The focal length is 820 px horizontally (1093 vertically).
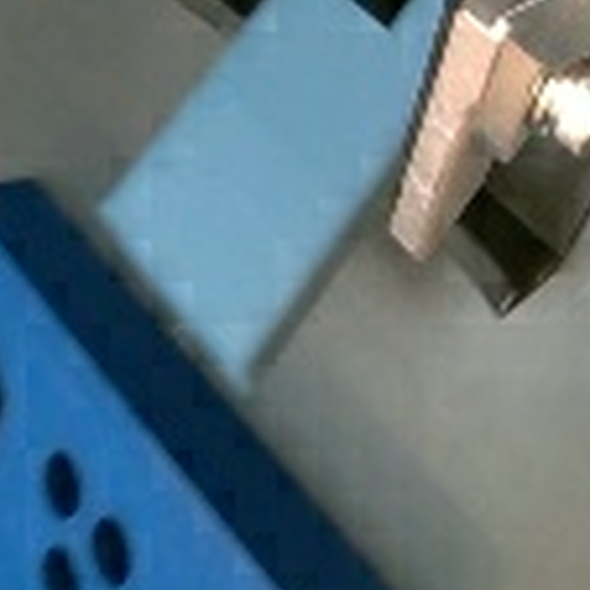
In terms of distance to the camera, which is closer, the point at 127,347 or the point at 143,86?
the point at 127,347

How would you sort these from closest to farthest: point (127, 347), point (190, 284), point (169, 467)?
point (190, 284), point (169, 467), point (127, 347)

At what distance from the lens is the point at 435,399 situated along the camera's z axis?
28.6cm

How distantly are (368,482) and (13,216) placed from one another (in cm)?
15.8

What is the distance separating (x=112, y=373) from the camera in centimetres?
28.8

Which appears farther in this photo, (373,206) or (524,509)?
(524,509)

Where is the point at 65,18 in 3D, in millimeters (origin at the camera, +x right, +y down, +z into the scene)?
(-99, -90, 339)

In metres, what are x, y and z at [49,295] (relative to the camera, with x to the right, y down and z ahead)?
(-0.091, 0.000, 0.298)

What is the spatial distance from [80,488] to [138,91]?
0.393ft

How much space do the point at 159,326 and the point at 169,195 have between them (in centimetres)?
13.2

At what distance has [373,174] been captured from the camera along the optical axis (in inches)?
7.94

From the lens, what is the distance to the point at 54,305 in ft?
0.971

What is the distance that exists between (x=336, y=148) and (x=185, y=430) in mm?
118

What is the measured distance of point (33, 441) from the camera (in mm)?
299

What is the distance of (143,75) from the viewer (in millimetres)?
325

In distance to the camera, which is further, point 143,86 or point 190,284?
point 143,86

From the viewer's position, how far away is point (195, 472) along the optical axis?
278 millimetres

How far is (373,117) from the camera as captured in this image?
8.06 inches

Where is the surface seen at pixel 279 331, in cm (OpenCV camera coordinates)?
(-0.4, 0.6, 19.5)

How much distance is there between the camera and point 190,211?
19.9cm

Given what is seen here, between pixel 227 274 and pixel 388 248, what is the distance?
0.105m

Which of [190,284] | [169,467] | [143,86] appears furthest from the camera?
[143,86]

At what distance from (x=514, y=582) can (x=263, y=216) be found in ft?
0.454
